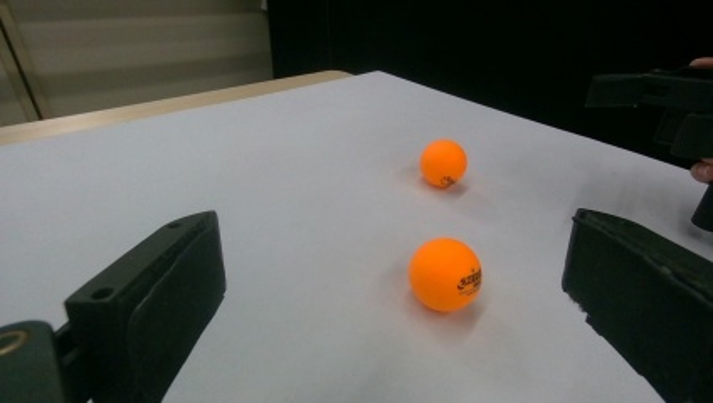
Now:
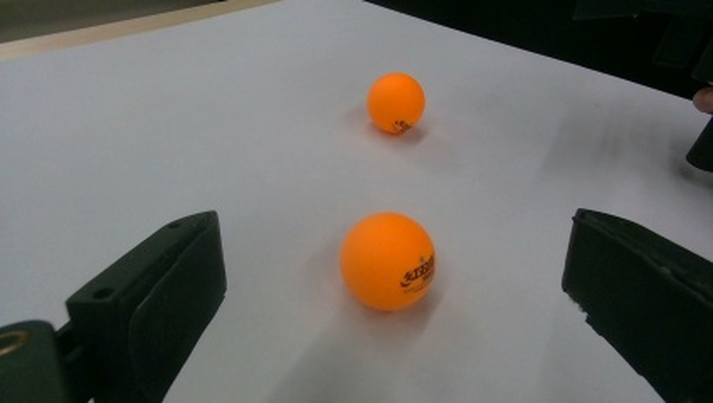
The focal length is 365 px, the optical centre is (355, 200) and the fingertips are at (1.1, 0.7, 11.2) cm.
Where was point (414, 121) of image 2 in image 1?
[458, 178]
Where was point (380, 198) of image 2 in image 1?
[432, 235]
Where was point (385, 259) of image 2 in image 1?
[446, 267]
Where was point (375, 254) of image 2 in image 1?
[439, 264]
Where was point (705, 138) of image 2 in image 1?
[705, 203]
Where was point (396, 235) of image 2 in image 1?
[454, 252]
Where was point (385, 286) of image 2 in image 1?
[446, 288]
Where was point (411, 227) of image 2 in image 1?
[464, 248]
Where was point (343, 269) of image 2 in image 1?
[412, 278]
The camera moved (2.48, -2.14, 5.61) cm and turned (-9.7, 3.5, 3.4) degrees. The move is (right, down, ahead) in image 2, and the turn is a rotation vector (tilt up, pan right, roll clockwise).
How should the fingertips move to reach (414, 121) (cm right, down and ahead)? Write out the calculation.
In image 1: (458, 178)
Lens distortion: small
Corrected for the turn = (458, 178) rotated by (9.7, -3.5, -3.4) degrees = (433, 110)
Parallax in x = 433 − 414 = 19 px
Pixels from centre = 433 − 355 = 78 px
Depth = (focal length × move right − pixels from centre × move ahead) ÷ parallax = (365 × 2.48 − 78 × 5.61) ÷ 19 = (905.2 − 437.58) ÷ 19 = 467.62 ÷ 19 = 24.6 cm
Right of the camera = (x − centre x) × depth ÷ focal length = (414 − 355) × 24.6 ÷ 365 = 4.0 cm
Down from the camera = (y − centre y) × depth ÷ focal length = (121 − 200) × 24.6 ÷ 365 = -5.3 cm
Offset = (right, down, depth) − fingertips = (4.0, -5.3, 24.6) − (1.1, 0.7, 11.2) = (2.9, -6.0, 13.4) cm
Would the fingertips close on that exact spot? no
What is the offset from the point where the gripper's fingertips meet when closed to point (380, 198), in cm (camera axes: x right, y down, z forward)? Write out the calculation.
In image 1: (432, 235)
Lens distortion: small
Corrected for the turn = (432, 235) rotated by (9.7, -3.5, -3.4) degrees = (409, 169)
Parallax in x = 409 − 380 = 29 px
Pixels from centre = 409 − 355 = 54 px
Depth = (focal length × move right − pixels from centre × move ahead) ÷ parallax = (365 × 2.48 − 54 × 5.61) ÷ 29 = (905.2 − 302.94) ÷ 29 = 602.26 ÷ 29 = 20.8 cm
Right of the camera = (x − centre x) × depth ÷ focal length = (380 − 355) × 20.8 ÷ 365 = 1.4 cm
Down from the camera = (y − centre y) × depth ÷ focal length = (198 − 200) × 20.8 ÷ 365 = -0.1 cm
Offset = (right, down, depth) − fingertips = (1.4, -0.1, 20.8) − (1.1, 0.7, 11.2) = (0.3, -0.8, 9.6) cm
Would the fingertips close on that exact spot? no
